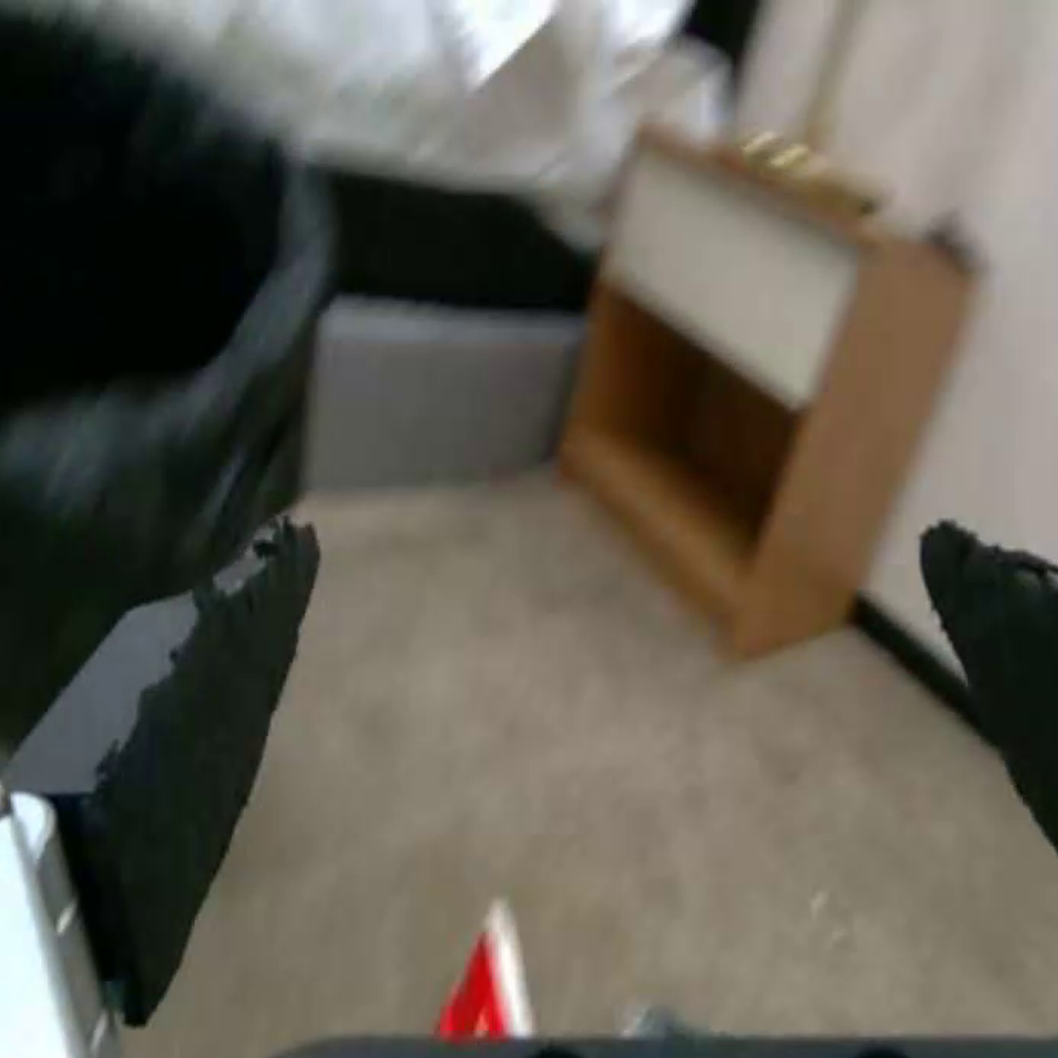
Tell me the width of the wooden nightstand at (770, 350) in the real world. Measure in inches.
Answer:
Something like 19.2in.
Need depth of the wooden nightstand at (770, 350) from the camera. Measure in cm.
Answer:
90.0cm from the camera.
